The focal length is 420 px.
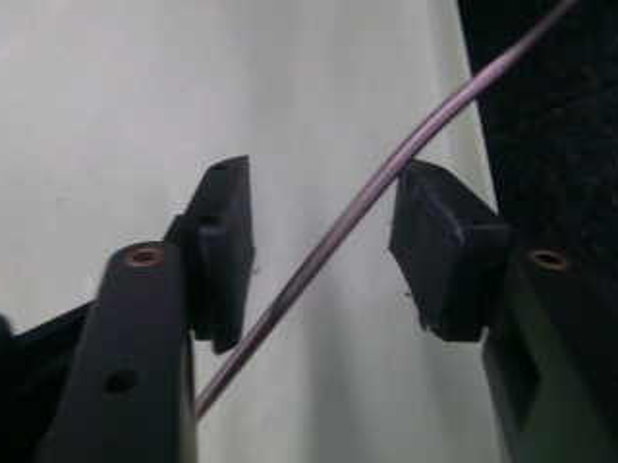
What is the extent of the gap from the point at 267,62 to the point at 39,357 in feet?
0.517

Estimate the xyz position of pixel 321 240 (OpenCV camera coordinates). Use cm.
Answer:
(0.4, 0.3, 15.8)

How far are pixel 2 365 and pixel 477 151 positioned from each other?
16.7 centimetres

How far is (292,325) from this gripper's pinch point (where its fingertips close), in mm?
69

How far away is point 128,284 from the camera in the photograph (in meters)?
0.071

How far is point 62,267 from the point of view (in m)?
0.166

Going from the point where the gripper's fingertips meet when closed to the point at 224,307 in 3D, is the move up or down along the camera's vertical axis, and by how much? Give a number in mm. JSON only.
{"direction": "down", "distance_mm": 20}

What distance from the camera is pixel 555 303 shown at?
0.069 m

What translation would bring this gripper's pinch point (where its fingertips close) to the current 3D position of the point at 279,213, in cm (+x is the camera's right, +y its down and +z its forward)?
(-1.4, -0.3, 6.5)

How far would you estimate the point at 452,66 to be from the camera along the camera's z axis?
0.605ft

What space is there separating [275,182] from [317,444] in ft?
0.338

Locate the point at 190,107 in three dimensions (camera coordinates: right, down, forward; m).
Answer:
(-0.053, -0.055, 0.184)

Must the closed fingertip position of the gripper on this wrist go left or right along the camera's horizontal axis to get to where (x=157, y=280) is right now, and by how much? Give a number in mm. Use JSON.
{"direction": "left", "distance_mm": 28}

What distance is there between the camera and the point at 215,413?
0.505 feet

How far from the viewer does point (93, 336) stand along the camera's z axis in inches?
2.35

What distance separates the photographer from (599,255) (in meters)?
0.170

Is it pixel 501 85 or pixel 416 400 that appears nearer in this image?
pixel 416 400

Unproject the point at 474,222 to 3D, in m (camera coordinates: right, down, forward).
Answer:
(0.031, -0.002, 0.081)

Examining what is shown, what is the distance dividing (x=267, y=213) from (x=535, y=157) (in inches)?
4.55

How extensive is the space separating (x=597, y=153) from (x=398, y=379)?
11.7cm

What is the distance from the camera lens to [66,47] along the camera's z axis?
190 mm

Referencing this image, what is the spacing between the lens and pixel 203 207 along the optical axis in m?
0.086

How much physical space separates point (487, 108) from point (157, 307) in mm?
175

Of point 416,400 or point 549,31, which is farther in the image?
point 549,31

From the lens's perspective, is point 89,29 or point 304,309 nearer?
point 304,309
